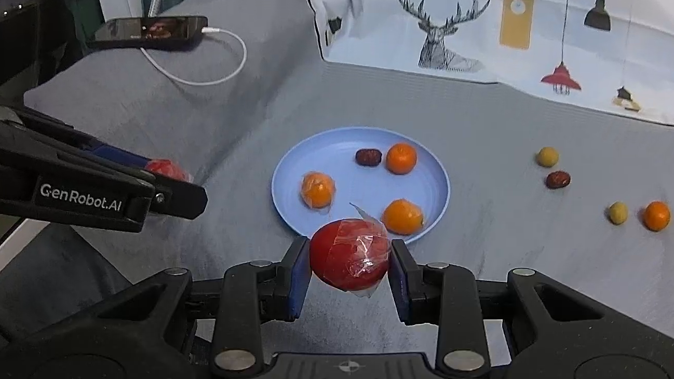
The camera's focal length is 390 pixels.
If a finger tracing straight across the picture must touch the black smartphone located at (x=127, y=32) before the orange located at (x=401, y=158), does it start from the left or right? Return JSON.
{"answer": "left"}
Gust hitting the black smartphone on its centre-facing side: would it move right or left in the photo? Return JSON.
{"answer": "left"}
